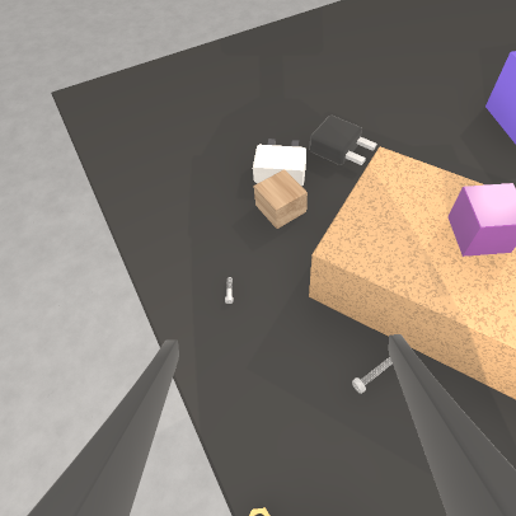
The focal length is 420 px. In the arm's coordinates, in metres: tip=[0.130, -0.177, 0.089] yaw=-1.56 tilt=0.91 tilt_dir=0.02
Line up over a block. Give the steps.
Block: at (488, 219)
Going straight down, the gripper lands at: (287, 423)
Error right in the picture ≈ 0.118 m
Error up in the picture ≈ 0.088 m
Picture right, in the arm's axes = (cos(yaw), sin(yaw)) = (cos(-1.56), sin(-1.56)) = (0.011, -1.000)
Picture up, in the arm's axes = (-sin(yaw), cos(yaw)) = (1.000, 0.011)
Move = error right × picture right + error up × picture up = 0.118 × (0.011, -1.000) + 0.088 × (1.000, 0.011) = (0.089, -0.117) m
Target = tip + move = (0.130, -0.177) + (0.089, -0.117) = (0.219, -0.294) m
Length of the move = √(0.089² + (-0.117)²) = 0.147 m
Lined up to begin with (within 0.02 m)? 0.147 ≥ 0.02, so no
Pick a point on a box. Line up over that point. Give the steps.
Box: at (492, 308)
Going straight down, the gripper lands at: (287, 423)
Error right in the picture ≈ 0.121 m
Error up in the picture ≈ 0.047 m
Picture right, in the arm's axes = (cos(yaw), sin(yaw)) = (cos(-1.56), sin(-1.56)) = (0.011, -1.000)
Picture up, in the arm's axes = (-sin(yaw), cos(yaw)) = (1.000, 0.011)
Move = error right × picture right + error up × picture up = 0.121 × (0.011, -1.000) + 0.047 × (1.000, 0.011) = (0.048, -0.120) m
Target = tip + move = (0.130, -0.177) + (0.048, -0.120) = (0.178, -0.297) m
Length of the move = √(0.048² + (-0.120)²) = 0.129 m
Lined up to begin with (within 0.02 m)? 0.129 ≥ 0.02, so no
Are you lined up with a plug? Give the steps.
Plug: at (338, 141)
Going straight down, the gripper lands at: (287, 423)
Error right in the picture ≈ 0.052 m
Error up in the picture ≈ 0.229 m
Picture right, in the arm's axes = (cos(yaw), sin(yaw)) = (cos(-1.56), sin(-1.56)) = (0.011, -1.000)
Picture up, in the arm's axes = (-sin(yaw), cos(yaw)) = (1.000, 0.011)
Move = error right × picture right + error up × picture up = 0.052 × (0.011, -1.000) + 0.229 × (1.000, 0.011) = (0.230, -0.049) m
Target = tip + move = (0.130, -0.177) + (0.230, -0.049) = (0.360, -0.226) m
Length of the move = √(0.230² + (-0.049)²) = 0.235 m
Lined up (within 0.02 m)? 0.235 ≥ 0.02, so no
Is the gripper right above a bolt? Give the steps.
Bolt: at (370, 375)
Going straight down, the gripper lands at: (287, 423)
Error right in the picture ≈ 0.055 m
Error up in the picture ≈ 0.026 m
Picture right, in the arm's axes = (cos(yaw), sin(yaw)) = (cos(-1.56), sin(-1.56)) = (0.011, -1.000)
Picture up, in the arm's axes = (-sin(yaw), cos(yaw)) = (1.000, 0.011)
Move = error right × picture right + error up × picture up = 0.055 × (0.011, -1.000) + 0.026 × (1.000, 0.011) = (0.027, -0.055) m
Target = tip + move = (0.130, -0.177) + (0.027, -0.055) = (0.157, -0.232) m
Length of the move = √(0.027² + (-0.055)²) = 0.061 m
Lined up (within 0.02 m)? 0.061 ≥ 0.02, so no
